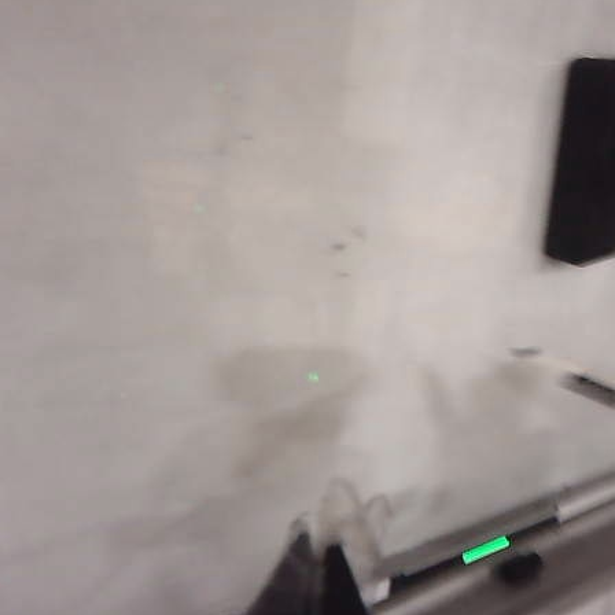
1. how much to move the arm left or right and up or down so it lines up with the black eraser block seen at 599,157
Aiming the tool tip at the black eraser block seen at 599,157 without moving forward requires 5.7 inches right and 3.3 inches up.
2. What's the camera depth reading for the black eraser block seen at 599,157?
The black eraser block seen at 599,157 sits 14.6 inches from the camera.
